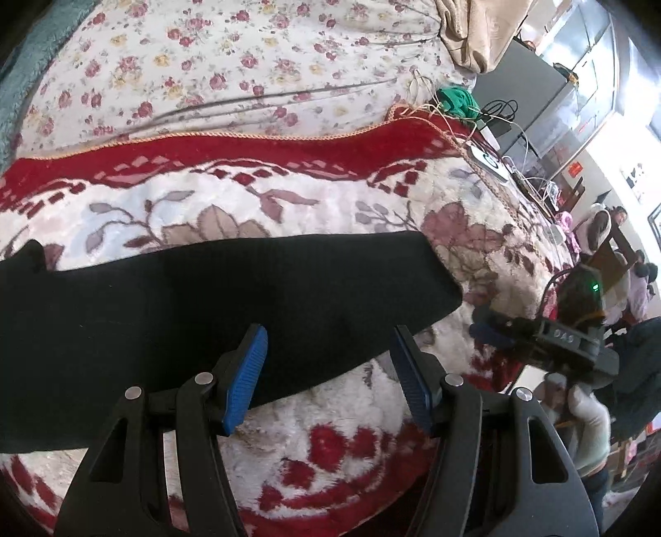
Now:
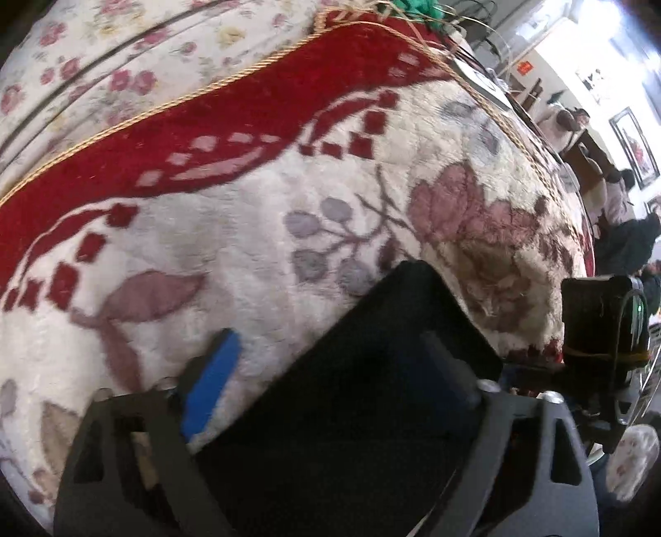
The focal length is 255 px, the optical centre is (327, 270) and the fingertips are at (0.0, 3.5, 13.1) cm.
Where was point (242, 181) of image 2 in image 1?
[337, 182]
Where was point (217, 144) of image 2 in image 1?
[326, 166]
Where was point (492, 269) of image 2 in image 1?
[470, 264]
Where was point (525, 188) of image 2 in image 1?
[497, 218]
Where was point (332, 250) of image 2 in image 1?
[374, 218]
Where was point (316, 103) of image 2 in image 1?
[380, 162]
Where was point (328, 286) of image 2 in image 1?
[369, 227]
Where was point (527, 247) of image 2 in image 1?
[495, 252]
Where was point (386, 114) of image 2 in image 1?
[418, 173]
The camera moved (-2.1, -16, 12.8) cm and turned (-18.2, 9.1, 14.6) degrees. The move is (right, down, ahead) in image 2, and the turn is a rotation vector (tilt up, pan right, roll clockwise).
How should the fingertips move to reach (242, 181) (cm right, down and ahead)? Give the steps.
Match in image 1: (337, 182)
Lens distortion: small
Corrected for the turn = (337, 182) rotated by (18.2, -9.1, -14.6) degrees = (255, 81)
Disparity in y = 81 - 181 = -100 px
Pixels from centre = 81 - 270 = -189 px
Depth = (focal length · move down - pixels from centre · move ahead) / disparity = (255 · (-16) - (-189) · 12.8) / (-100) = (-4080 - (-2419.2)) / (-100) = -1660.8 / (-100) = 16.6 cm
Right of the camera ≈ -6.0 cm
Down from the camera ≈ -6.3 cm
Offset = (right, down, depth) - fingertips = (-6.0, -6.3, 16.6) - (0.0, 3.5, 13.1) = (-6.0, -9.8, 3.5) cm
Would closing now pinch that exact spot? no
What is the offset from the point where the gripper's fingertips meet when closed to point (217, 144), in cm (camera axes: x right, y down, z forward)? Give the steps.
Match in image 1: (326, 166)
Lens distortion: too large to triangulate
Depth ≈ 18.0 cm
Right of the camera ≈ -9.1 cm
Down from the camera ≈ -10.5 cm
Offset = (right, down, depth) - fingertips = (-9.1, -10.5, 18.0) - (0.0, 3.5, 13.1) = (-9.1, -14.0, 4.9) cm
Would closing now pinch that exact spot? no
